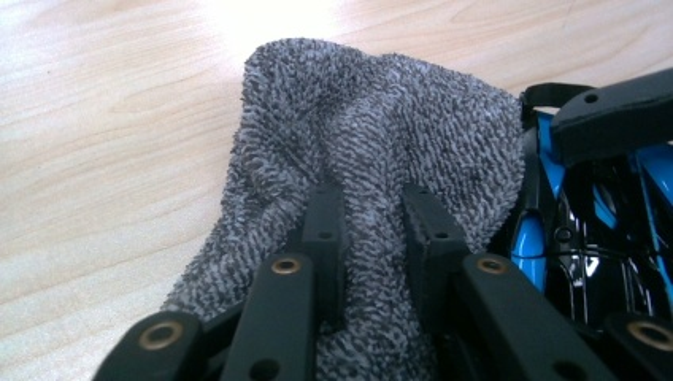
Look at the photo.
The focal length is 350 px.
Camera distance of the spot at pixel column 575, row 259 in millimeters? No need to be exact.
92mm
i need the depth for the spot at pixel column 340, row 178
(in millimeters) No need to be exact.
91mm
Judging by depth only, is the spot at pixel column 294, row 302 nearer to the viewer than the spot at pixel column 557, row 253? (yes/no)
yes
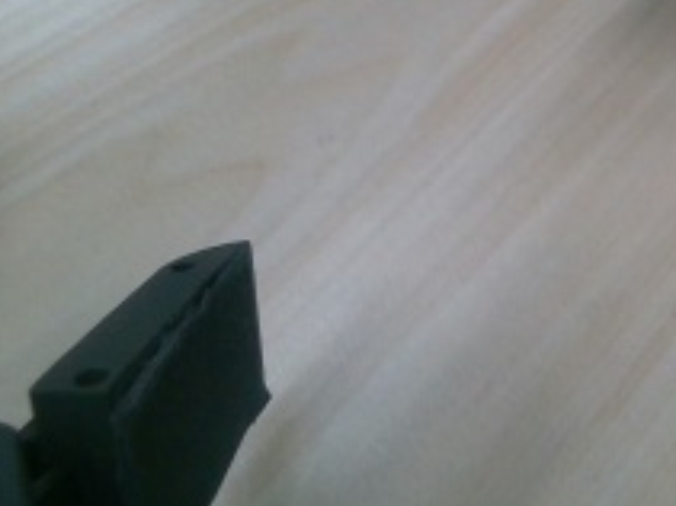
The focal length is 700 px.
Camera distance of the spot at pixel column 296, row 8 in millimeters? No need to be exact.
172mm
i need the depth for the spot at pixel column 267, row 315
(in millimeters) No need to be exact.
138mm
Judging by depth only, is the spot at pixel column 478, row 373 nearer to the viewer than the spot at pixel column 334, row 107? (yes/no)
yes
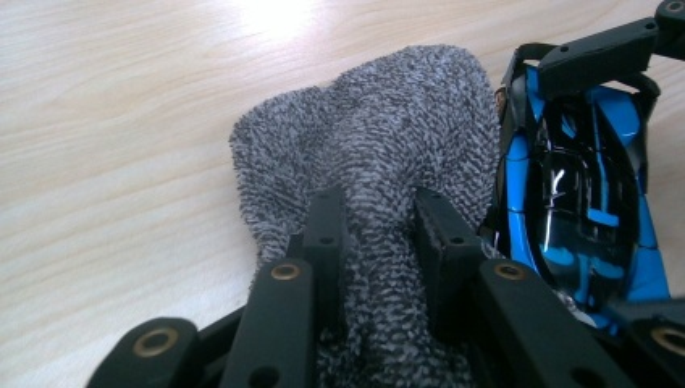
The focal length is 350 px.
Camera distance of the spot at pixel column 616, row 76 in millimeters? No need to be exact.
147mm
i need the depth for the spot at pixel column 139, row 188
(in millimeters) No need to be exact.
142mm
Judging by depth only, is the spot at pixel column 91, row 15 nearer to the viewer than the spot at pixel column 309, row 151? (yes/no)
no
